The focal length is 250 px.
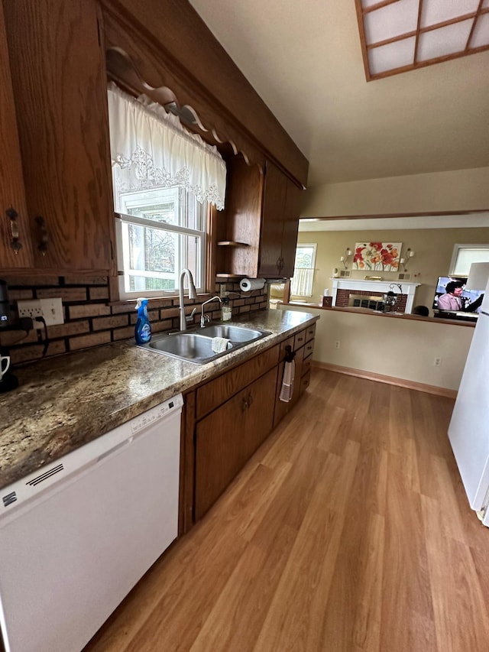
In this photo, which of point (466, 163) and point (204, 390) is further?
point (466, 163)

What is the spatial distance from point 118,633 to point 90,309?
1.32 m

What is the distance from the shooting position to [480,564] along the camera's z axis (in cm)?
127

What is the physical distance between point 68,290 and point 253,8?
4.82 feet

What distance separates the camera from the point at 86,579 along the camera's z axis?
795 millimetres

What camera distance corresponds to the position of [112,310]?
4.47ft

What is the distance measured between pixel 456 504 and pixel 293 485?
3.34 feet

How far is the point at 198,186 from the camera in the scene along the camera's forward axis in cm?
168

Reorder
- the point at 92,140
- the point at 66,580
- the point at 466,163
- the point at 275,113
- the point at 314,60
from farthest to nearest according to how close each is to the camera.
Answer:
1. the point at 466,163
2. the point at 275,113
3. the point at 314,60
4. the point at 92,140
5. the point at 66,580

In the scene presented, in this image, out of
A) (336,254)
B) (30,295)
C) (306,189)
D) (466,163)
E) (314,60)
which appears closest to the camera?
(30,295)

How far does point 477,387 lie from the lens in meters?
1.73

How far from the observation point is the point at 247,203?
2.08 metres

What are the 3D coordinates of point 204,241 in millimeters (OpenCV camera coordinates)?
(-327, -686, 2051)

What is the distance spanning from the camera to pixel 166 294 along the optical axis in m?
1.79

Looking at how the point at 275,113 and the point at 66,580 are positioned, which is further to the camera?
the point at 275,113

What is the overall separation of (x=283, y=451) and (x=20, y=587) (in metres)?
1.63

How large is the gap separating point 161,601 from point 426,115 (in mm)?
3099

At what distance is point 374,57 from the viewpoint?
128 cm

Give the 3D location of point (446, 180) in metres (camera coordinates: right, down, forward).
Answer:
(1.98, -1.43, 2.47)

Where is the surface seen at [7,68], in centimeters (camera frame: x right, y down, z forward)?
(-60, -66, 64)

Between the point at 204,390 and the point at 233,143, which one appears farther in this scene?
the point at 233,143

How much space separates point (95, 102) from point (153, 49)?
1.30 ft

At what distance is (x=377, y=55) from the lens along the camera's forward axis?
1.27m
